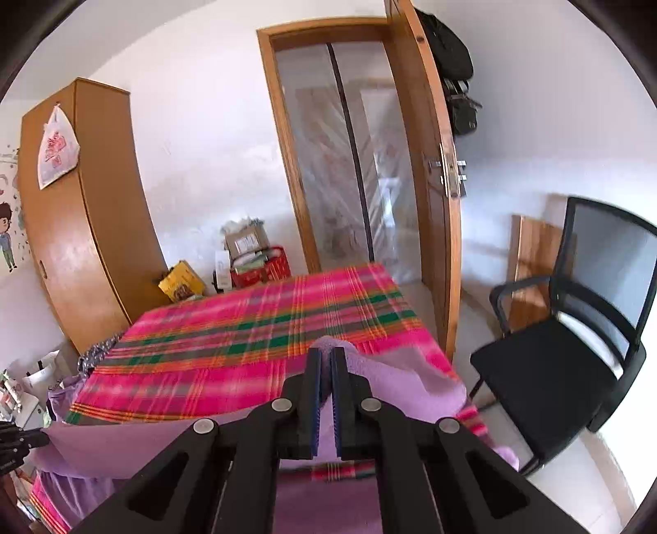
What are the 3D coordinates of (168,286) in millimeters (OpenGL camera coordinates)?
(-984, 10, -1344)

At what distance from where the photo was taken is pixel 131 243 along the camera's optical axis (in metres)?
1.118

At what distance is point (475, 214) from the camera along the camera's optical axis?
1216mm

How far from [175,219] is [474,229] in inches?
72.33

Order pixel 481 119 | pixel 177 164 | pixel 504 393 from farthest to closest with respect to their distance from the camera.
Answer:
pixel 177 164 > pixel 481 119 > pixel 504 393

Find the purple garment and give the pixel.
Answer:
(403, 382)

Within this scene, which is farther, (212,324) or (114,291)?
(114,291)

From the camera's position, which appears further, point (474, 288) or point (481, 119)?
point (474, 288)

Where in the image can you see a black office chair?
(575,362)

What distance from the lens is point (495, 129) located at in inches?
31.20

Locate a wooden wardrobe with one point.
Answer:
[82, 230]

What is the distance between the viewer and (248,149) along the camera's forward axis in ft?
4.038

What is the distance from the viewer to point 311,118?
1.409 metres

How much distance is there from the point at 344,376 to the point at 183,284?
61.66 inches

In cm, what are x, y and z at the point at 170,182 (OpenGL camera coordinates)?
(-98.0, 66.1, -125.5)

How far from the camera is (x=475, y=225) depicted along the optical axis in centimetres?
124.2

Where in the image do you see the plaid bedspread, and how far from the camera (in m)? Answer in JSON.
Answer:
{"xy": [246, 341], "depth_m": 0.448}

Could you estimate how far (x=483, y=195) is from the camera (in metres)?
1.089

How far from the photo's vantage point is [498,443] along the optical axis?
0.674 m

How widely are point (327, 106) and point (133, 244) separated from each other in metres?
1.516

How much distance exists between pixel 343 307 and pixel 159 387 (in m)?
0.388
